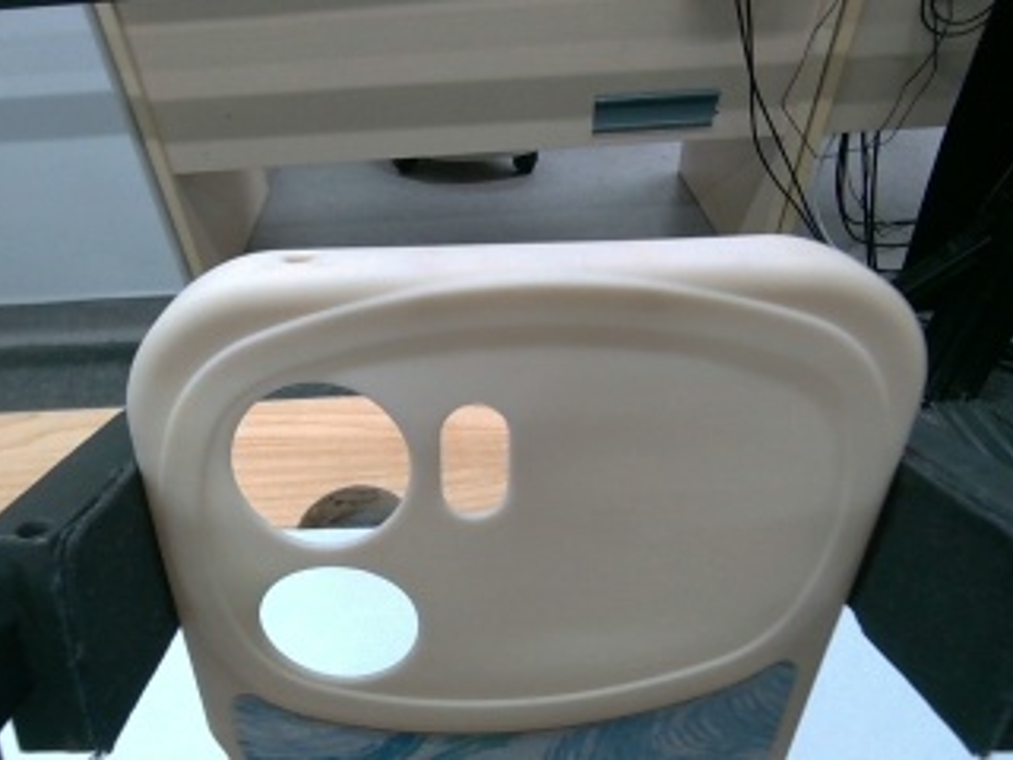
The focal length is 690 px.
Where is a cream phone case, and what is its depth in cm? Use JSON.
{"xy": [520, 476], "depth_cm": 7.4}
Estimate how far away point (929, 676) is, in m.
0.075
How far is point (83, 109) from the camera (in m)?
1.188
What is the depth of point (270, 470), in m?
0.319
